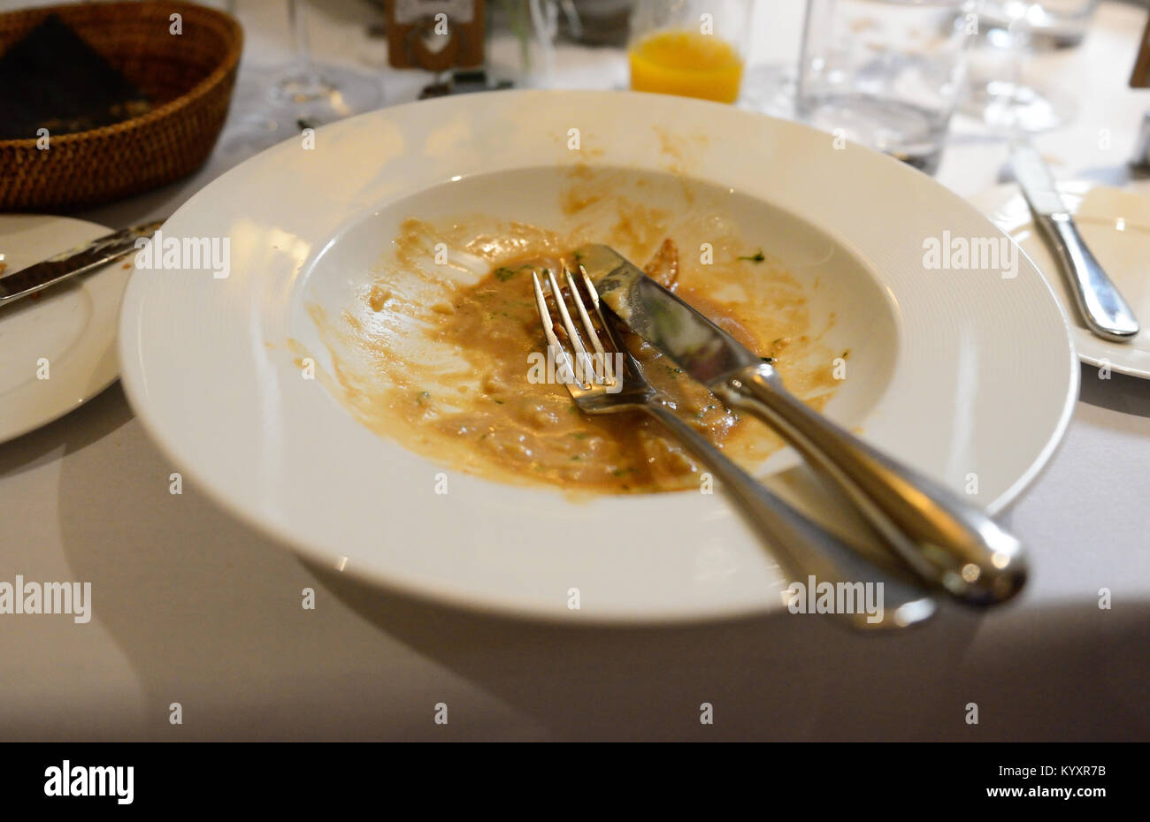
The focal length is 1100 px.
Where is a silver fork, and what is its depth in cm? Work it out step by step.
Pixel: (735, 481)
Endpoints: (532, 277), (904, 626)
Size in the image = √((904 - 532)² + (626 - 277)²) = 510 px
Actual size ≈ 14.4 cm
Distance = focal length × actual size / size in the image = 1100 × 14.4 / 510 = 31.1 cm
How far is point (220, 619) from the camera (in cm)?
33.6
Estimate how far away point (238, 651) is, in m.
0.33
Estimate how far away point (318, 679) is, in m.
0.33
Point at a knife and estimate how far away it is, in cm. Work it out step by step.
Pixel: (820, 442)
Endpoints: (575, 252), (1016, 589)
Size in the image = √((1016 - 575)² + (589 - 252)²) = 555 px
Actual size ≈ 15.3 cm
Distance = focal length × actual size / size in the image = 1100 × 15.3 / 555 = 30.3 cm
